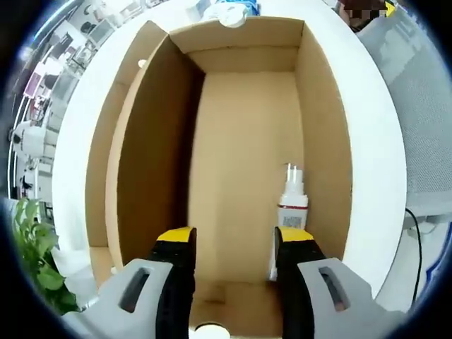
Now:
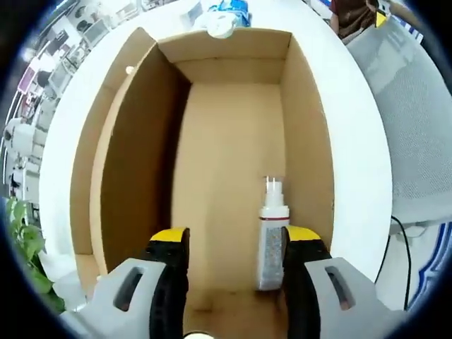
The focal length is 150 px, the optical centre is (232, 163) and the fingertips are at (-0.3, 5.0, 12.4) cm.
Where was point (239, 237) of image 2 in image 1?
[253, 229]
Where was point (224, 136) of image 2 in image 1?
[241, 126]
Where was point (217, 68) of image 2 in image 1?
[230, 58]
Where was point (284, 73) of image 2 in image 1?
[299, 61]
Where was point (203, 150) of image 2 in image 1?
[220, 141]
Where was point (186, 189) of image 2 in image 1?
[203, 182]
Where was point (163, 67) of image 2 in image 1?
[176, 58]
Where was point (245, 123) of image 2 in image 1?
[261, 112]
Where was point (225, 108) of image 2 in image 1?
[241, 97]
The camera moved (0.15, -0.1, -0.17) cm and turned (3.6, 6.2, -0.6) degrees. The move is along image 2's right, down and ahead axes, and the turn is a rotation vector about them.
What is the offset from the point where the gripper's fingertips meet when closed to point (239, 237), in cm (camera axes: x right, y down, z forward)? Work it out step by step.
In image 1: (253, 229)
Lens distortion: small
Corrected for the turn = (253, 229) rotated by (-3.6, -6.2, 0.6) degrees = (236, 240)
Parallax in x = 236 - 239 = -3 px, too small to triangulate
Depth by eye ~ 14.8 cm
Right of the camera ~ 0.7 cm
Down from the camera ~ 8.0 cm
From the fingertips = (right, down, depth) - fingertips = (0.7, 8.0, 14.8) - (-0.3, 5.0, 12.4) = (1.0, 3.0, 2.4) cm
Would closing now pinch that exact spot? no
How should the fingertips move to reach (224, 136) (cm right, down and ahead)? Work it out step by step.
In image 1: (241, 126)
Lens distortion: small
Corrected for the turn = (241, 126) rotated by (-3.6, -6.2, 0.6) degrees = (225, 136)
Parallax in x = 225 - 224 = 1 px, too small to triangulate
Depth by eye ~ 17.3 cm
Right of the camera = (x - centre x) * depth / focal length = (224 - 232) * 17.3 / 150 = -0.9 cm
Down from the camera = (y - centre y) * depth / focal length = (136 - 163) * 17.3 / 150 = -3.1 cm
From the fingertips = (right, down, depth) - fingertips = (-0.9, -3.1, 17.3) - (-0.3, 5.0, 12.4) = (-0.6, -8.1, 4.9) cm
Would closing now pinch that exact spot? no
